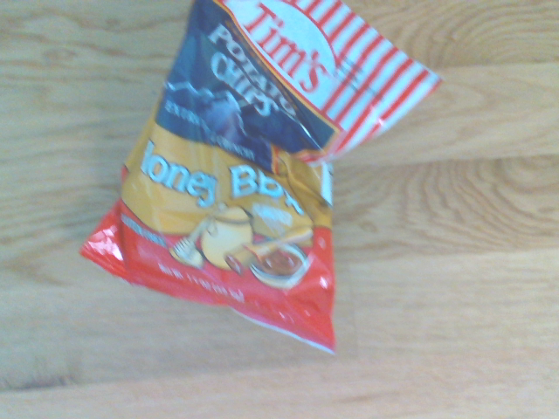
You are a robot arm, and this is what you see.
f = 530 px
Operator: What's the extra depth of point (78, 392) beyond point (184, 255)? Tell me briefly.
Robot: Roughly 3.7 cm farther from the camera.
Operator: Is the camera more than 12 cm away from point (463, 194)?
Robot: yes
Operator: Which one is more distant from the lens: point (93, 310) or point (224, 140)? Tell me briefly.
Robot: I think point (93, 310).
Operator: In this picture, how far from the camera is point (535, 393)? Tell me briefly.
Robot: Close to 28.1 cm.
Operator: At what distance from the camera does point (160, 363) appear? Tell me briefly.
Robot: Point (160, 363) sits about 27.2 cm away.
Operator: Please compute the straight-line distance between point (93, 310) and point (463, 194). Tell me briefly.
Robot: It's about 20.4 cm.
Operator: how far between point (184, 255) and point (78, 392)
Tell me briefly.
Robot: About 10.1 cm.
